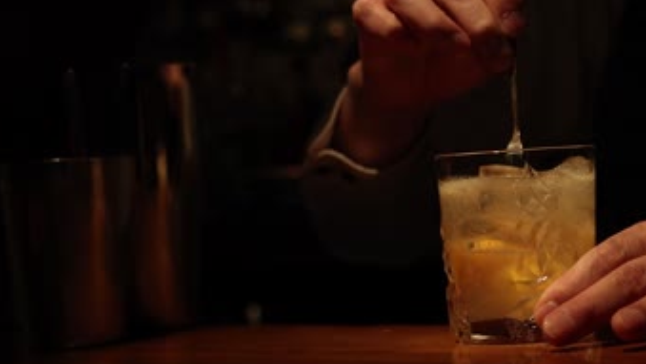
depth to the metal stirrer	941 millimeters
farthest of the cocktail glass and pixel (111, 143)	Pixel (111, 143)
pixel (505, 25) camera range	981 millimeters
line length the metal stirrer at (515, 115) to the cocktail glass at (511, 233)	65 millimeters
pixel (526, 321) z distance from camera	928 millimeters
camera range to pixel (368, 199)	1303 millimeters
